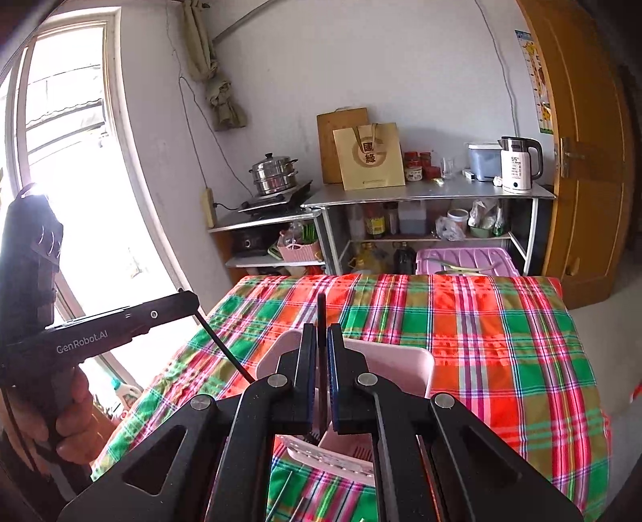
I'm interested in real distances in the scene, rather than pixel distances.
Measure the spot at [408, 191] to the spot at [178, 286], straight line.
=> 133.5cm.
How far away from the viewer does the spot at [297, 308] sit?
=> 49.6cm.
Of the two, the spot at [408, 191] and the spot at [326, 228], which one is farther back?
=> The spot at [326, 228].
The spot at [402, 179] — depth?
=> 109.8cm.
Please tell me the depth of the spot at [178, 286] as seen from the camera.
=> 129.0cm.
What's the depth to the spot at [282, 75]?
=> 118.5cm.
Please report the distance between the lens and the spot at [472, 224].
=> 115.9cm.
